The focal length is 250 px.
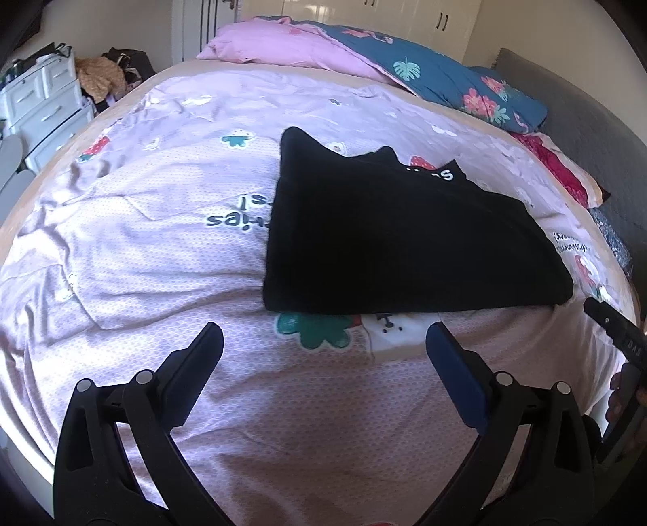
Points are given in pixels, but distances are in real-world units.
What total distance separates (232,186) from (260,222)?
0.064m

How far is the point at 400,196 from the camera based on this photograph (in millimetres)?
287

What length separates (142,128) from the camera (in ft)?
1.057

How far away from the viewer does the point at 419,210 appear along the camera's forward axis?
0.281 m

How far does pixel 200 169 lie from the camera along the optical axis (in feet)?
0.876

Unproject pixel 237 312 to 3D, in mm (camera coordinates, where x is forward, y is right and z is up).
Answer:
(174, -64, -41)

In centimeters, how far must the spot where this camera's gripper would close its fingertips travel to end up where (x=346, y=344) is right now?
5.9

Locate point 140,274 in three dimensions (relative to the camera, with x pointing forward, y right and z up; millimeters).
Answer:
(180, -164, -15)

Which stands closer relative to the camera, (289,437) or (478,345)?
(289,437)

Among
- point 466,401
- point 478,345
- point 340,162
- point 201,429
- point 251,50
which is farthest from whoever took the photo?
point 251,50

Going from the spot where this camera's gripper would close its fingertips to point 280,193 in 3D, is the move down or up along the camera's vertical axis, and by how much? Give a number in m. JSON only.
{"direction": "up", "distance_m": 0.095}

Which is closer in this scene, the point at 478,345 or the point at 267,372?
the point at 267,372

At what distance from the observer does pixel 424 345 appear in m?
0.185

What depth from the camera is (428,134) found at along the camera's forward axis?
0.486m

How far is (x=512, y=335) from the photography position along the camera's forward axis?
0.193 meters

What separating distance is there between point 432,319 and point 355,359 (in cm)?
8.3

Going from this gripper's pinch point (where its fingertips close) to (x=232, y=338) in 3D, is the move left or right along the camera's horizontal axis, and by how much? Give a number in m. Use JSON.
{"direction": "left", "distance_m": 0.064}

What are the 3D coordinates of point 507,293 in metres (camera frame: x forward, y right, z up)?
(0.224, 0.208, -0.041)

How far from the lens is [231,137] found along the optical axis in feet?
1.000

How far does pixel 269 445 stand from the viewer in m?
0.122

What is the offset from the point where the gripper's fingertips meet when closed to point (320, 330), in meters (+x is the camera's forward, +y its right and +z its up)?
(0.052, -0.002, -0.020)

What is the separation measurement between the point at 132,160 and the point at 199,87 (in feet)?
0.997

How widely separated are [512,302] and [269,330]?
256 mm

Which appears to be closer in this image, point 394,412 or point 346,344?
point 394,412

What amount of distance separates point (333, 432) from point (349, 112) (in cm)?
53.4

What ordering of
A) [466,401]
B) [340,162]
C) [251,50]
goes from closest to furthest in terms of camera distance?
[466,401]
[340,162]
[251,50]

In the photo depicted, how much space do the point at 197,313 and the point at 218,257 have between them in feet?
0.203
